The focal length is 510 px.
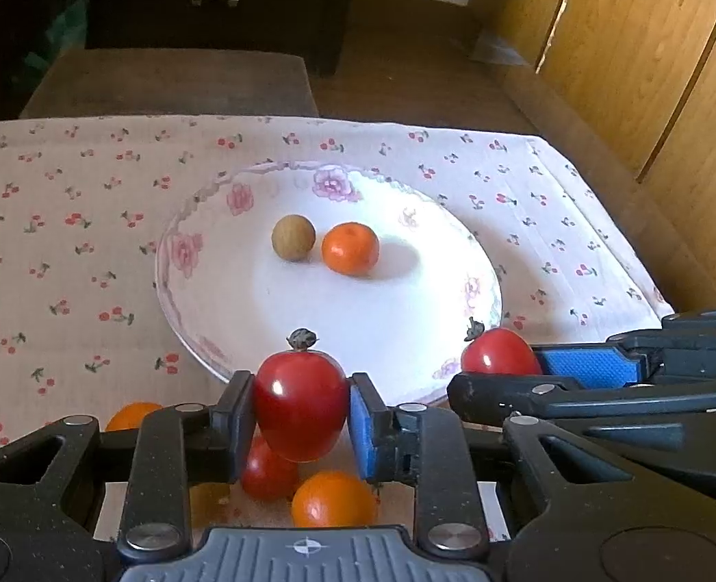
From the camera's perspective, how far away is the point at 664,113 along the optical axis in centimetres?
73.6

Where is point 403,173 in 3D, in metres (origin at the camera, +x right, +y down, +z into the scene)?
(0.037, -0.092, 0.398)

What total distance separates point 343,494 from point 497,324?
120mm

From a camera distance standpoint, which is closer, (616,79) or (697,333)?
(697,333)

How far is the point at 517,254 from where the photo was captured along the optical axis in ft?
1.173

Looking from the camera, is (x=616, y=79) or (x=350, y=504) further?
(x=616, y=79)

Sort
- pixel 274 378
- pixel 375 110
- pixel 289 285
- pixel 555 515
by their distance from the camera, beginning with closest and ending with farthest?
pixel 555 515, pixel 274 378, pixel 289 285, pixel 375 110

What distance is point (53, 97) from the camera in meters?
0.387

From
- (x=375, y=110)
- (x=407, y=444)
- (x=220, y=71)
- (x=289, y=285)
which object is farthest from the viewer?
(x=375, y=110)

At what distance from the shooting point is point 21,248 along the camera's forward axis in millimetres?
262

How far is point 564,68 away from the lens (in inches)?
38.55

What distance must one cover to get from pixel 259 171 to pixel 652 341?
0.242 m

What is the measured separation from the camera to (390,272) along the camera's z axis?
30.9 centimetres

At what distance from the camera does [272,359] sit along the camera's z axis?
0.148 metres

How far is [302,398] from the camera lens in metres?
0.138

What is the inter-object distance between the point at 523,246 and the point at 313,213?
0.158 m

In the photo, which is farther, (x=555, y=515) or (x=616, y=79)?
(x=616, y=79)

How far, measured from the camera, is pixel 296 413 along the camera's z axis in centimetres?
13.7

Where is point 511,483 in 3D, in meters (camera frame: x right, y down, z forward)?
(0.031, 0.038, 0.094)

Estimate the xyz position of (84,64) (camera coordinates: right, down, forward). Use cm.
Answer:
(-27.8, -23.4, 43.6)

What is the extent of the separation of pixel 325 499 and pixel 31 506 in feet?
0.465

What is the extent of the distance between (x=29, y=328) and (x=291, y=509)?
16.5 centimetres

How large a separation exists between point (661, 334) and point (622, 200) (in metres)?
0.831
